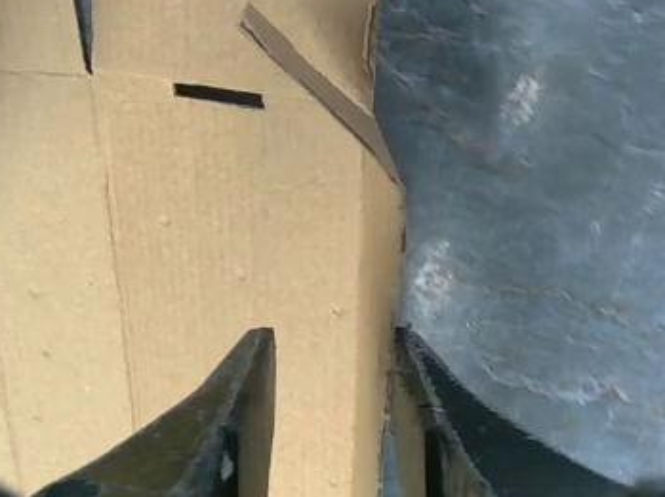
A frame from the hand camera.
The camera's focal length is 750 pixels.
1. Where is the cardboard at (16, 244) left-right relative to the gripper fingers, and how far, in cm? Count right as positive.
-10.1
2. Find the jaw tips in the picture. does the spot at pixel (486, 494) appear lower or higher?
lower
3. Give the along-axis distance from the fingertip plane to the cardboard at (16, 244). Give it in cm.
7.5
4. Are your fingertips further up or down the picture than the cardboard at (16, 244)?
down
